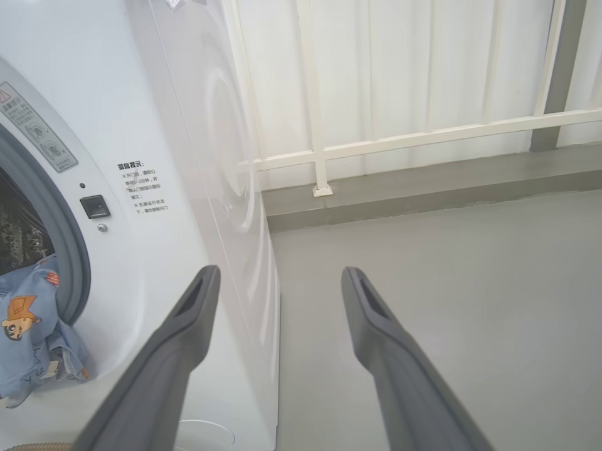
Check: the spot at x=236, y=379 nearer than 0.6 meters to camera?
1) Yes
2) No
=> 1
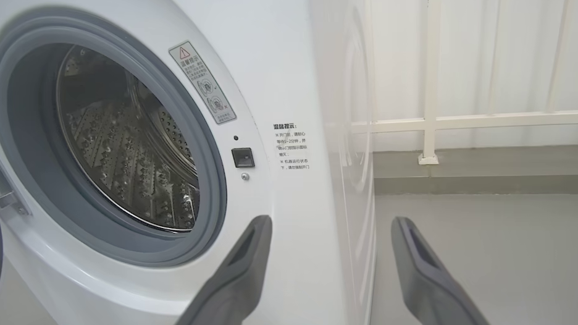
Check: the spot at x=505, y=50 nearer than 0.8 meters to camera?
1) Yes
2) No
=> 2
